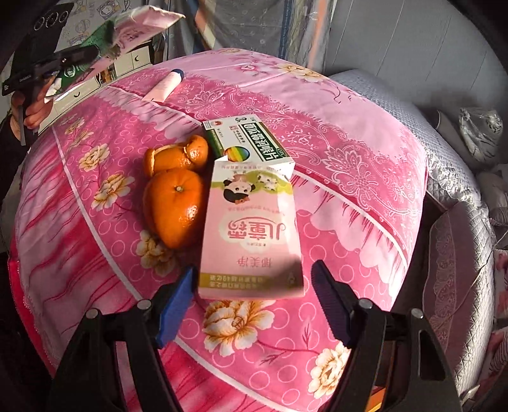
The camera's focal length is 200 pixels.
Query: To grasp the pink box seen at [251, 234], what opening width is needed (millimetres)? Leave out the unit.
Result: 61
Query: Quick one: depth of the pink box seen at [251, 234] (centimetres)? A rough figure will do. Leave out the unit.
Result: 12
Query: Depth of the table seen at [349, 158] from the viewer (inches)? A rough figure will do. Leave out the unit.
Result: 8
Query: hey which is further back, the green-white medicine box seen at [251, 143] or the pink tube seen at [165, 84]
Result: pink tube
